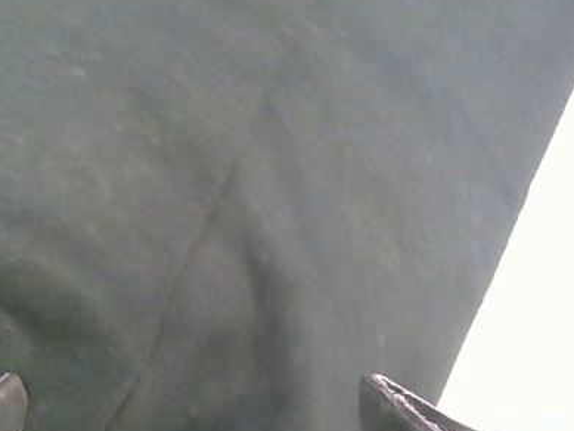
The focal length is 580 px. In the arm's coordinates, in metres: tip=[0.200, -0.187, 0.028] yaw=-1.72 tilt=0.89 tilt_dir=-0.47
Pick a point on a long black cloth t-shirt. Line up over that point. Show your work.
Long black cloth t-shirt: pixel (189, 180)
Going straight down, the gripper lands at: (170, 378)
Error right in the picture ≈ 0.006 m
Error up in the picture ≈ 0.056 m
Picture right, in the arm's axes = (cos(yaw), sin(yaw)) = (cos(-1.72), sin(-1.72)) = (-0.149, -0.989)
Picture up, in the arm's axes = (-sin(yaw), cos(yaw)) = (0.989, -0.149)
Move = error right × picture right + error up × picture up = 0.006 × (-0.149, -0.989) + 0.056 × (0.989, -0.149) = (0.054, -0.014) m
New position = tip + move = (0.200, -0.187) + (0.054, -0.014) = (0.254, -0.201) m
Distance to move = √(0.054² + (-0.014)²) = 0.056 m
Lined up before moving (within 0.02 m)? 0.056 ≥ 0.02, so no
